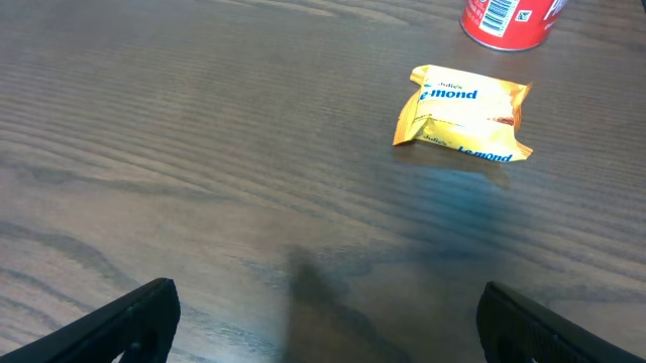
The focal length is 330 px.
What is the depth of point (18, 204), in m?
0.212
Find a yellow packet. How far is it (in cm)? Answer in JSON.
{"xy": [463, 114], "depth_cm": 19.0}
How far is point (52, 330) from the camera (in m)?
0.173
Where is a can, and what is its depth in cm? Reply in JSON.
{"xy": [505, 23], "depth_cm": 22.6}
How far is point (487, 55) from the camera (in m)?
0.245
